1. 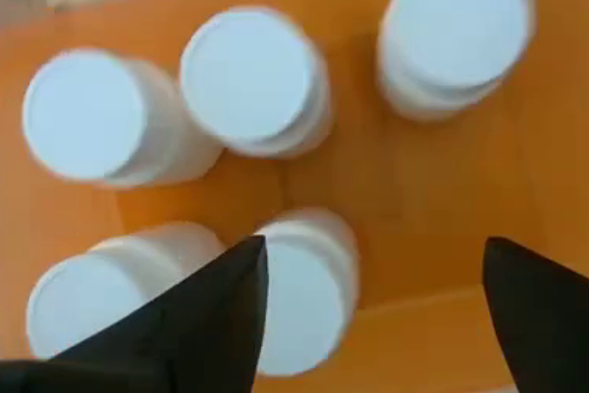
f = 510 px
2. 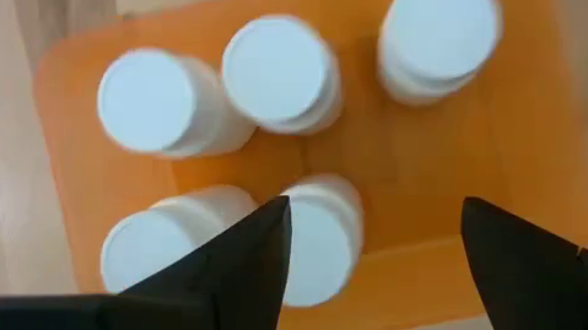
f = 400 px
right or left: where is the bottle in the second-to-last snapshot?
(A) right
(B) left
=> (A) right
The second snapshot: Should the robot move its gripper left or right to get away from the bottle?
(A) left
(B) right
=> (A) left
